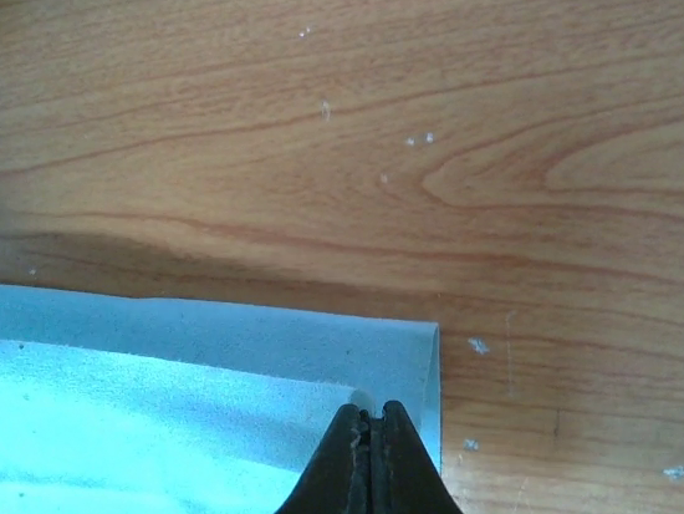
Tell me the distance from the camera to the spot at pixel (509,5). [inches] 4.0 inches
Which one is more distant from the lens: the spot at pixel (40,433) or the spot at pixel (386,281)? the spot at pixel (40,433)
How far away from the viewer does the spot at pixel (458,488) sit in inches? 4.4 inches
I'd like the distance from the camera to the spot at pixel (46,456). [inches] 5.5 inches
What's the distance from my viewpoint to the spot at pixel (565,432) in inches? 4.1 inches
